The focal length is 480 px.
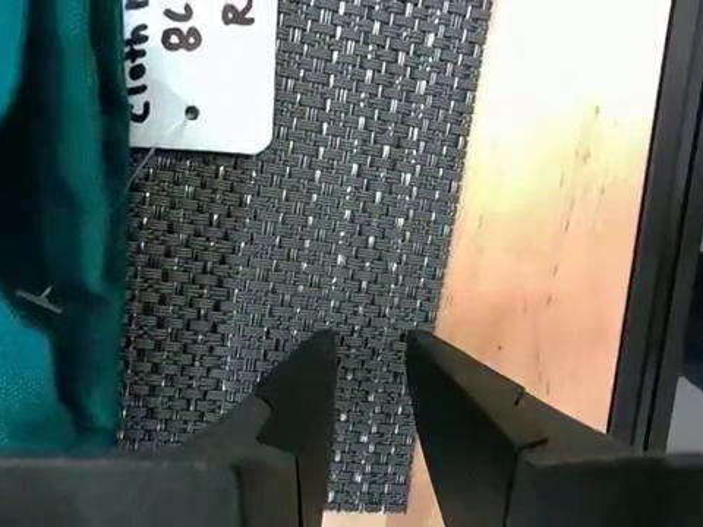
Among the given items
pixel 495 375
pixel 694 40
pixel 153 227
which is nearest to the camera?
pixel 495 375

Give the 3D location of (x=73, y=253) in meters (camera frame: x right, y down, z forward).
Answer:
(-0.057, -0.002, 0.094)

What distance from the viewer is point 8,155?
0.088 m

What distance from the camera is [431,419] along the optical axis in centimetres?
8.9

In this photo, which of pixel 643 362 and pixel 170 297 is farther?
pixel 643 362

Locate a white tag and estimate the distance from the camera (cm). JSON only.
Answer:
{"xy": [201, 73], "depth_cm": 10.2}

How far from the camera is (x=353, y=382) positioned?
0.119 meters

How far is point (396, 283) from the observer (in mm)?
120

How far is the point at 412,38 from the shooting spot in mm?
114

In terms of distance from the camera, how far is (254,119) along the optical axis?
106 millimetres

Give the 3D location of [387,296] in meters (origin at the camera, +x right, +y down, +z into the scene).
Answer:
(0.009, 0.008, 0.120)

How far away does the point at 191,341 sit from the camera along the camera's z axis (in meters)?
0.109

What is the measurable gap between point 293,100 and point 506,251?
0.067 metres

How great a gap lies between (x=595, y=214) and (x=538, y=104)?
0.035 m

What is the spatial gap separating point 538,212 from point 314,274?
63mm

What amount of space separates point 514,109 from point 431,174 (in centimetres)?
2.8

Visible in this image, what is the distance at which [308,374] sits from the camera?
0.080 m

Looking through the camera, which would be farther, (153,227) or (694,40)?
(694,40)
